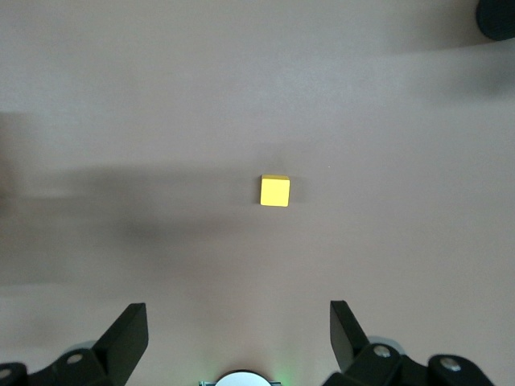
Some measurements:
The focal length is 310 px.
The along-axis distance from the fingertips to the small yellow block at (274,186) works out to 16 inches.
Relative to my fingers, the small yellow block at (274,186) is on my right.
